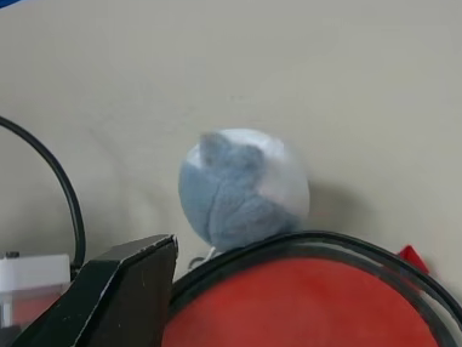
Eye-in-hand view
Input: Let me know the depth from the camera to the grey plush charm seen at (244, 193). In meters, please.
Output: 0.259 meters
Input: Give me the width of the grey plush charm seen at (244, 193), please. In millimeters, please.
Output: 72 millimeters
